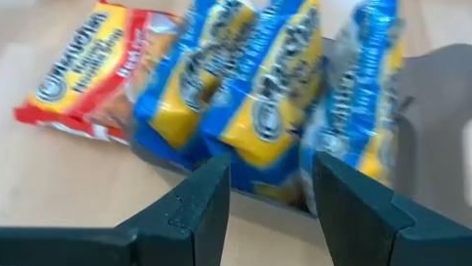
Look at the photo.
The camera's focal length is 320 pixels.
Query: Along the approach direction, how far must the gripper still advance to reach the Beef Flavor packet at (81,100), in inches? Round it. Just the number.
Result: 5
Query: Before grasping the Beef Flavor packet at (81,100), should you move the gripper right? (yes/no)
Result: No
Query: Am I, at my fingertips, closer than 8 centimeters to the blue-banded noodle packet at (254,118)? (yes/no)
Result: Yes
